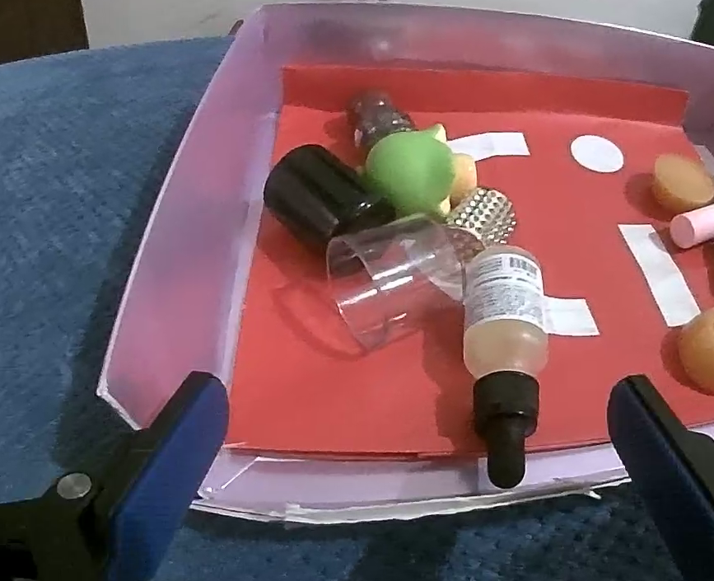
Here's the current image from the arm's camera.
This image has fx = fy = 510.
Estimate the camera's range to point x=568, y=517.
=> 137 mm
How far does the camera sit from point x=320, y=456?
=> 150 mm
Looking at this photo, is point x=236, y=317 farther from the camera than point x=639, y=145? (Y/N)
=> N
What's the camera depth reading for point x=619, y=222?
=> 225 mm
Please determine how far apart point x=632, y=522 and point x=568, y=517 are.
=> 23 mm
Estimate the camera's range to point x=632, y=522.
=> 133 mm
